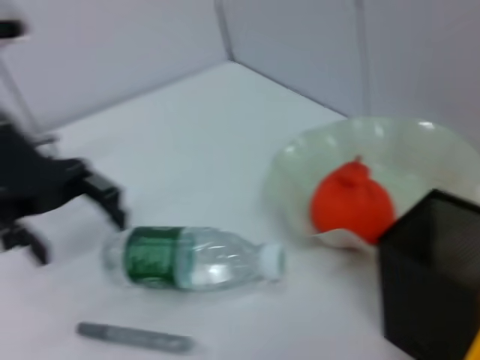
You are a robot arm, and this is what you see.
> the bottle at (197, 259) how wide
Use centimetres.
5.8
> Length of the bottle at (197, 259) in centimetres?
17.7
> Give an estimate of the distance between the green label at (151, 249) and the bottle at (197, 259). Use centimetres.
4.6
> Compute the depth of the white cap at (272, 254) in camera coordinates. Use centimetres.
40.8
